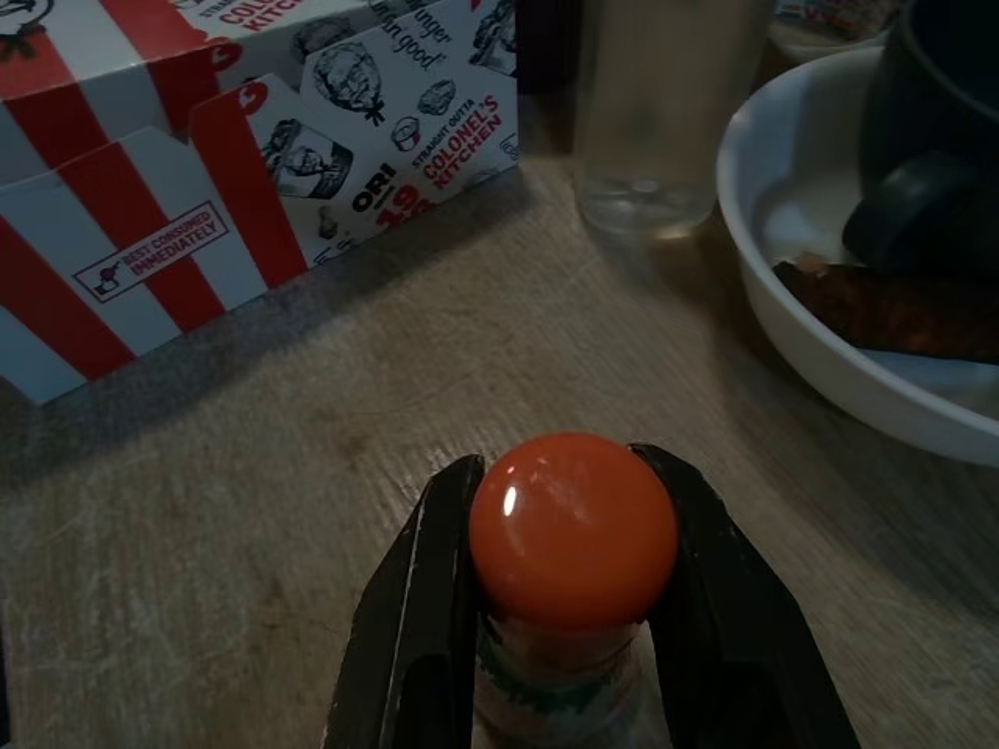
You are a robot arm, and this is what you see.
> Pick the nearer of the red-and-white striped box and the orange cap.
The orange cap.
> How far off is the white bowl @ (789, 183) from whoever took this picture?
0.233 meters.
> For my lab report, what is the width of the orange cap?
0.025 meters.
